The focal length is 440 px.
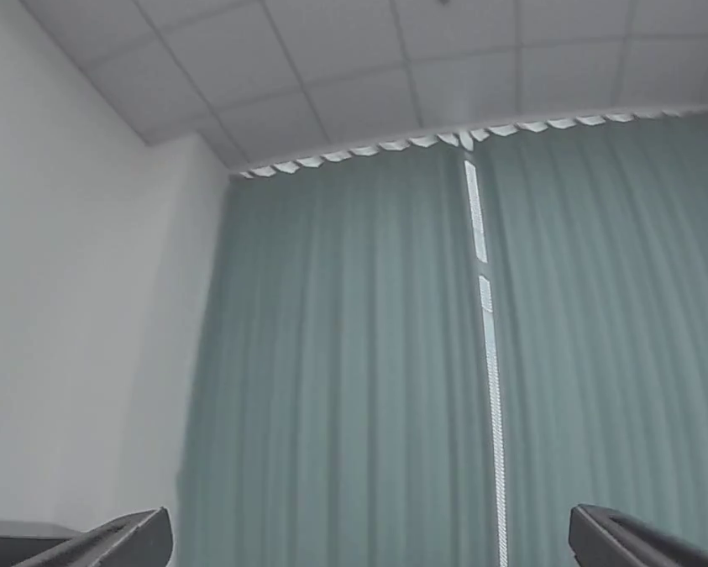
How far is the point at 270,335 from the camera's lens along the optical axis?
93.17 inches

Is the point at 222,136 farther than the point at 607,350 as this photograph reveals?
Yes

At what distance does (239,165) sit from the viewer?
2972 millimetres

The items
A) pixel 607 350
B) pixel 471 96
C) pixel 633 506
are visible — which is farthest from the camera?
pixel 471 96

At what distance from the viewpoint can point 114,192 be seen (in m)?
2.442

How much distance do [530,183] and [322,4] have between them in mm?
1452

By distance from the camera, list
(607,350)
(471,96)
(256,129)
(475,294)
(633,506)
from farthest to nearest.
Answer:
(256,129) → (471,96) → (475,294) → (607,350) → (633,506)

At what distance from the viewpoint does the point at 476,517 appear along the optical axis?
5.474 ft

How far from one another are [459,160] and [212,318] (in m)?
1.752

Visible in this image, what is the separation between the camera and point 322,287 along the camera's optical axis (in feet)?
7.905

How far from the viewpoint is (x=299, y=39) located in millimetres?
2099

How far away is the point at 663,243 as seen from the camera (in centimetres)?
194.2

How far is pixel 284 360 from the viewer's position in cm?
227.4

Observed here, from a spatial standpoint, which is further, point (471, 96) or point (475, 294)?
point (471, 96)

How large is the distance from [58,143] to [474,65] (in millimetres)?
2282

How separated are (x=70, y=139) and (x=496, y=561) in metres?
2.989

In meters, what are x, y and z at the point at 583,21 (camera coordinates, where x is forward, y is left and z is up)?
(1.866, -1.149, 1.350)

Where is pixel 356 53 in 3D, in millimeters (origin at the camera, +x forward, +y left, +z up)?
(2166, -6, 1218)

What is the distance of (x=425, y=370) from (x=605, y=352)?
85.3 centimetres

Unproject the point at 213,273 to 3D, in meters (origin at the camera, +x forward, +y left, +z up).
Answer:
(2.691, 0.885, 0.067)

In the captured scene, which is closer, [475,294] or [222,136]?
[475,294]

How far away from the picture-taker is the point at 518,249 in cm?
217.2

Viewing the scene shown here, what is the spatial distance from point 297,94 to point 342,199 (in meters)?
0.677
